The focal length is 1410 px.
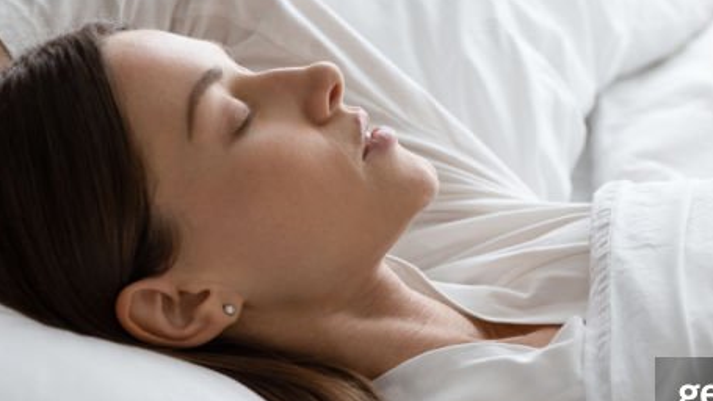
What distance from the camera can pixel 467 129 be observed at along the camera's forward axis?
1.35m

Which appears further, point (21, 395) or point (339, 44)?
point (339, 44)

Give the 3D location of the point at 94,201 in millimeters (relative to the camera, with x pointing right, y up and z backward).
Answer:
(-180, -1, -999)

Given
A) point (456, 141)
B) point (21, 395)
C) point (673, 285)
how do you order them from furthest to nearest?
point (456, 141), point (673, 285), point (21, 395)

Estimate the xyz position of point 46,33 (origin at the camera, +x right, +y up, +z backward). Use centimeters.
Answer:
(-27, 14, -126)

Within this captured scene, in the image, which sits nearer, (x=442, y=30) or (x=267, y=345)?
(x=267, y=345)

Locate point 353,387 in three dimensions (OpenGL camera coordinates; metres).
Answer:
(0.00, -0.13, -1.00)

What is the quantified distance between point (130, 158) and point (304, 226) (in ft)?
0.43

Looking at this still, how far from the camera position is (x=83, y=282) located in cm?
100

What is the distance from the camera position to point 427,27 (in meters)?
1.43

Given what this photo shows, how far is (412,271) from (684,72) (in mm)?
566

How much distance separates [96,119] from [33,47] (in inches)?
4.9

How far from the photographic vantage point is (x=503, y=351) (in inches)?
40.7

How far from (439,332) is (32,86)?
0.35m

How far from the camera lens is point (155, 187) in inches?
39.9

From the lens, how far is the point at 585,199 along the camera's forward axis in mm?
1498

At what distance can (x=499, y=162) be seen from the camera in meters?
1.31

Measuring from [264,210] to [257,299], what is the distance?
73 mm

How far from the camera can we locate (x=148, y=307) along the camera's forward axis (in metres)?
1.02

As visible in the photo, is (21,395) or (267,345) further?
(267,345)

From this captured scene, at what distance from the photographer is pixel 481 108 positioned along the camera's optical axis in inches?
55.0

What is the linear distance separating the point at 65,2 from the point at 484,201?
40cm

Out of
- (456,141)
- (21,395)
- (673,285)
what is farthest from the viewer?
(456,141)
